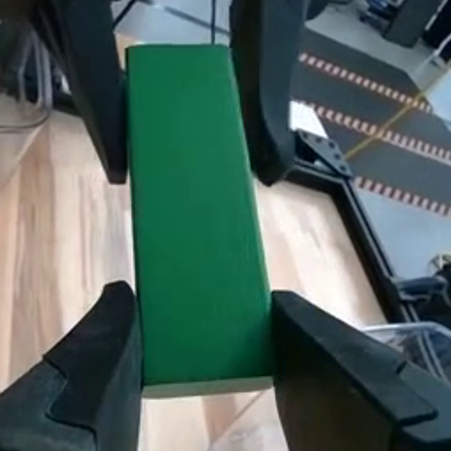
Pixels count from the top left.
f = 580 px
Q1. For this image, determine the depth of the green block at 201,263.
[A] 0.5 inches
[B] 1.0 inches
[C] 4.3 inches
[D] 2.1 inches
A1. [C] 4.3 inches

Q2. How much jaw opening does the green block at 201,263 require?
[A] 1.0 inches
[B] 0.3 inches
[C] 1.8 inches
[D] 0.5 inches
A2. [A] 1.0 inches

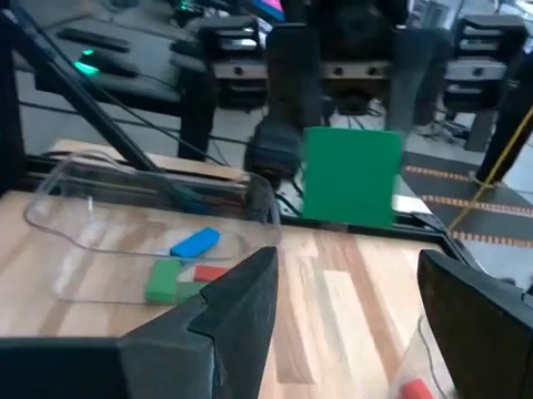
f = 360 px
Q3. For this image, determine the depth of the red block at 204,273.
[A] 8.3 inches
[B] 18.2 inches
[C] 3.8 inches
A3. [B] 18.2 inches

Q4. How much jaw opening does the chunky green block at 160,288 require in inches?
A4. 1.3 inches

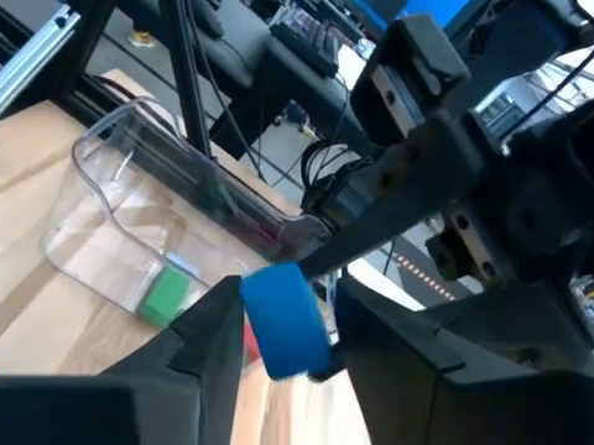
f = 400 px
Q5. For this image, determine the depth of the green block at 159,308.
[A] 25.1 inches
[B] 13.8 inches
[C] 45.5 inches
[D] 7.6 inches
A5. [B] 13.8 inches

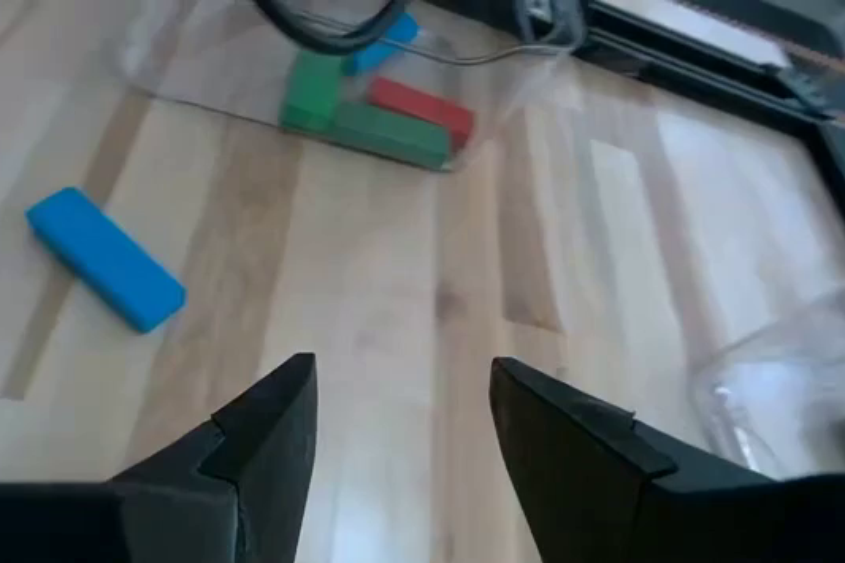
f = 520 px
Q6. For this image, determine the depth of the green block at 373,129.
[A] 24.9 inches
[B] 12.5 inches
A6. [B] 12.5 inches

